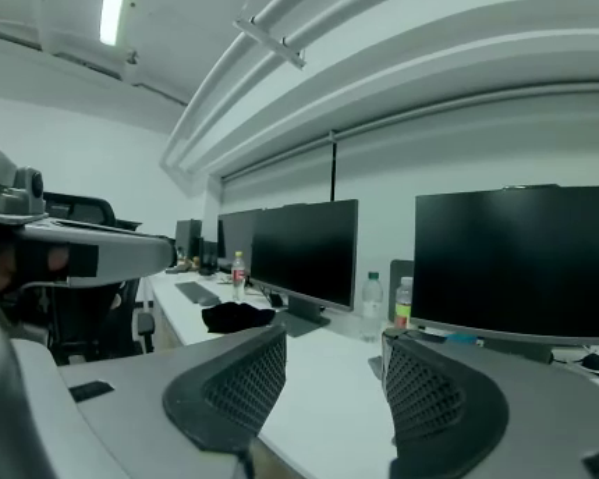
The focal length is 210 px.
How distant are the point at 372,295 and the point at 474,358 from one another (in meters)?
0.550

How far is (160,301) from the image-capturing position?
887 mm

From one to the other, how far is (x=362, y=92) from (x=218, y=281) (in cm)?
138.3

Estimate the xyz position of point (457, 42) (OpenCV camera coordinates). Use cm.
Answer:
(65.0, -85.6, 52.4)

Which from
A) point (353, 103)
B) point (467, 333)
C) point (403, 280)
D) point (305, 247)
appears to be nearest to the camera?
point (467, 333)

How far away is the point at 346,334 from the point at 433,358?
638mm

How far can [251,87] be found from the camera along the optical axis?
1.118 meters

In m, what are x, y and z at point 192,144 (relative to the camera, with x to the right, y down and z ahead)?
(-1.136, -0.966, 2.003)

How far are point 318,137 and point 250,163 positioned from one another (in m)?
0.857

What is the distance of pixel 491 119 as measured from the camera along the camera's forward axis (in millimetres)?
596

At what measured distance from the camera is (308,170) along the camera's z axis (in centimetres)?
143.0

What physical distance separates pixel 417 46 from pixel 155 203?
315.1 centimetres

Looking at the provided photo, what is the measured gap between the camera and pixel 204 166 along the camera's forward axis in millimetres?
2543

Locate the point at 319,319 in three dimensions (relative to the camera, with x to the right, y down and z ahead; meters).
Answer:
(0.067, 0.287, 0.730)

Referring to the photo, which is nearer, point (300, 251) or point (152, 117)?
point (300, 251)

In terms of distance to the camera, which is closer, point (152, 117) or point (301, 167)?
point (301, 167)

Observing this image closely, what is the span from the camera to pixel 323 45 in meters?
0.953

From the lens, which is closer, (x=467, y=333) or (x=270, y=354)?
(x=270, y=354)

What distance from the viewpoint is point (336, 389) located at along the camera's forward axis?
0.383 meters

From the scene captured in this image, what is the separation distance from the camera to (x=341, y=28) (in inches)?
33.66

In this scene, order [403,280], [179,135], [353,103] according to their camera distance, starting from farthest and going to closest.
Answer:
[179,135], [353,103], [403,280]

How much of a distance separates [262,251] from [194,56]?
2.747 meters

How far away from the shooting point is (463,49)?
0.498 meters
